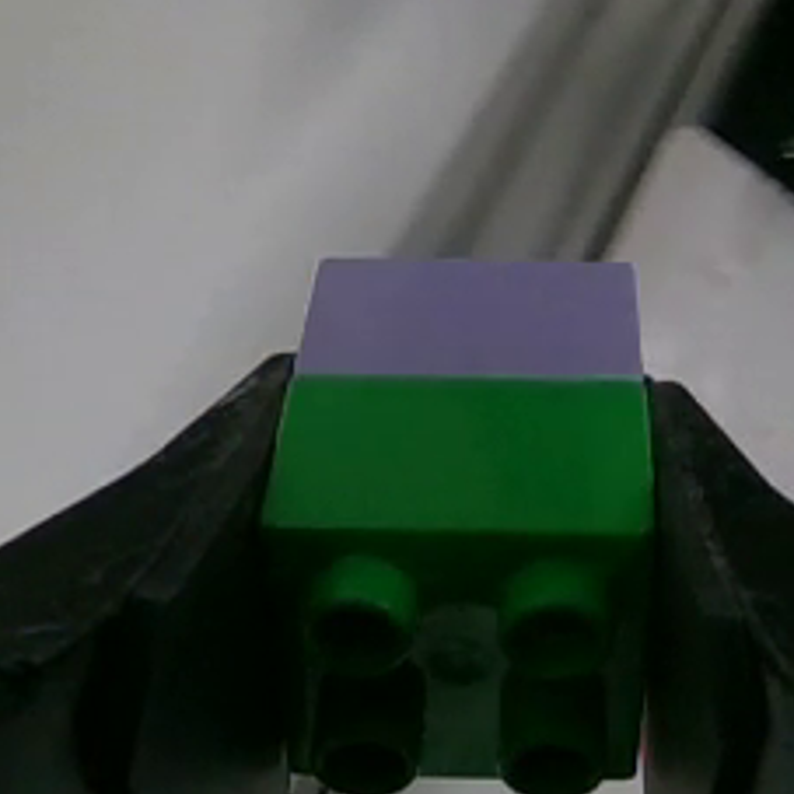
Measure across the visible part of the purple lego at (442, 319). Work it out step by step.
Actual size ≈ 3.1 cm
Edge pixels: (310, 317), (638, 322)
Size in pixels = √((638 - 310)² + (322 - 317)²) = 328 px
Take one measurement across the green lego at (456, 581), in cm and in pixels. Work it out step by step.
Actual size ≈ 3.4 cm
Edge pixels: (454, 773), (459, 378)
Size in pixels = √((459 - 454)² + (773 - 378)²) = 395 px
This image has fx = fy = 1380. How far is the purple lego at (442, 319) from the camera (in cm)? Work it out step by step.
Depth = focal length · actual size / size in pixels = 1380 · 3.1 / 328 = 13.0 cm
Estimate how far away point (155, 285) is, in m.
0.424
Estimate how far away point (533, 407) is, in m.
0.120
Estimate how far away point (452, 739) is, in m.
0.117
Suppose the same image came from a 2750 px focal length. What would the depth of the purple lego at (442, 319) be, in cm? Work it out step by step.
Depth = focal length · actual size / size in pixels = 2750 · 3.1 / 328 = 26.0 cm
